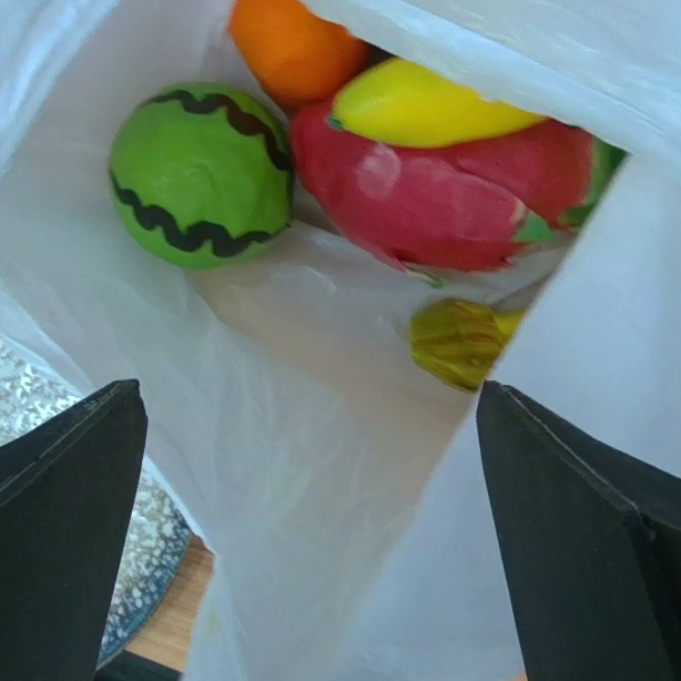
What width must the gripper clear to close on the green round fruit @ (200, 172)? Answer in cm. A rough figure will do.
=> 8 cm
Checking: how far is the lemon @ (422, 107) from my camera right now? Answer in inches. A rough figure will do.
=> 10 in
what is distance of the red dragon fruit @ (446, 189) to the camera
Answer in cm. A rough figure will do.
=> 27 cm
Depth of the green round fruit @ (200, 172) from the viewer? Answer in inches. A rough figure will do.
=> 11 in
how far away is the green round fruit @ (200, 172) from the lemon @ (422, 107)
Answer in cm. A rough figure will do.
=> 10 cm
